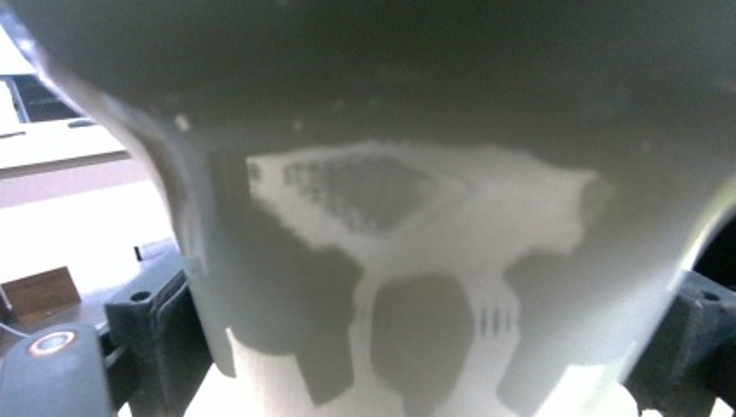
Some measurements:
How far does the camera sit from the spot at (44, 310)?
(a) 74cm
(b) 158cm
b
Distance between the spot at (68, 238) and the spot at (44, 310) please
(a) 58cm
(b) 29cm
a
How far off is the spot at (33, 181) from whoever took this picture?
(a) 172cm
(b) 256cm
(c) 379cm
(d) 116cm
d
